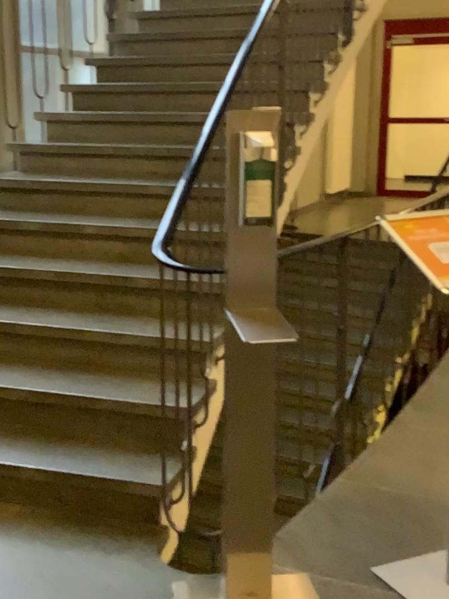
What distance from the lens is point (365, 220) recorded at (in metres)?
3.42

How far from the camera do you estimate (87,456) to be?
3.06 meters

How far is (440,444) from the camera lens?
365cm

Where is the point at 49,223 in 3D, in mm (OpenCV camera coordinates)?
(-856, -369, 4244)

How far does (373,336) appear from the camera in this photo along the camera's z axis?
139 inches

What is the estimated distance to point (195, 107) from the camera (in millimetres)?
4708

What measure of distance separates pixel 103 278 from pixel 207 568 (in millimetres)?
1525

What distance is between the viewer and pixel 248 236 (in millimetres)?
2228

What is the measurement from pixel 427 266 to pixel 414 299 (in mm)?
1673

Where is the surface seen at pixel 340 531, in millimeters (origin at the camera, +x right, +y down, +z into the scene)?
(372, 746, 2870)

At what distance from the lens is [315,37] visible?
4625 millimetres

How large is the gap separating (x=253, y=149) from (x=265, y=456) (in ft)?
2.70

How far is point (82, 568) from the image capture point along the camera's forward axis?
2616mm

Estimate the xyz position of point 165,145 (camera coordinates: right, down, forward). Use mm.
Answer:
(-307, -812, 4568)

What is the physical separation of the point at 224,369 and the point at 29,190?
8.20 feet

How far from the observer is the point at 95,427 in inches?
126
